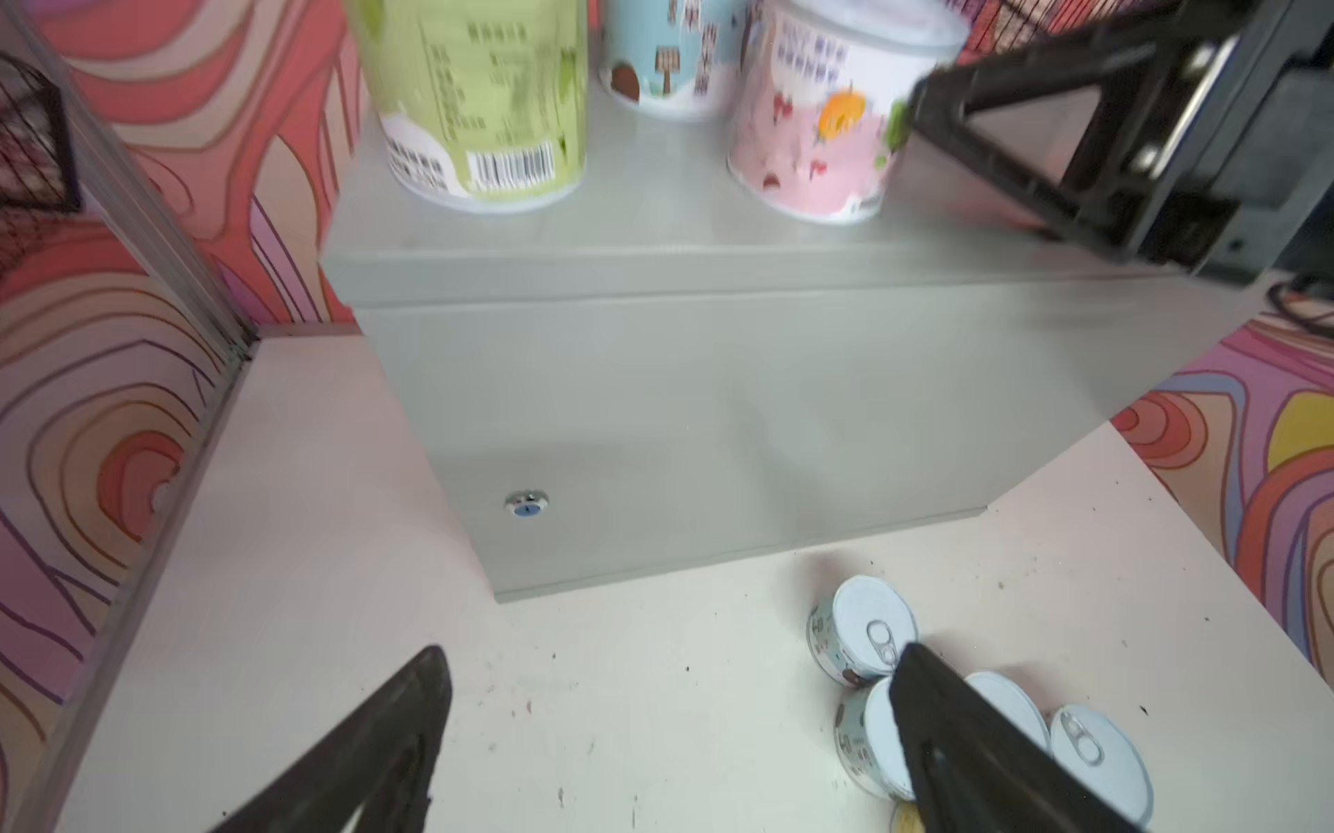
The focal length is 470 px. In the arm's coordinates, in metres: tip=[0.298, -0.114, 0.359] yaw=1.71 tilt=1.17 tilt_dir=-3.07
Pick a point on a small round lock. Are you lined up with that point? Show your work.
Small round lock: pixel (526, 502)
Spot straight below the gripper: (596, 790)
Error right in the picture ≈ -0.063 m
Error up in the picture ≈ 0.127 m
Picture right, in the arm's axes = (cos(yaw), sin(yaw)) = (cos(1.71), sin(1.71)) = (-0.139, 0.990)
Picture up, in the arm's axes = (-sin(yaw), cos(yaw)) = (-0.990, -0.139)
Move = error right × picture right + error up × picture up = -0.063 × (-0.139, 0.990) + 0.127 × (-0.990, -0.139) = (-0.117, -0.080) m
New position = tip + move = (0.298, -0.114) + (-0.117, -0.080) = (0.181, -0.194) m
Distance to move = √((-0.117)² + (-0.080)²) = 0.142 m
Lined up (within 0.02 m)? 0.142 ≥ 0.02, so no
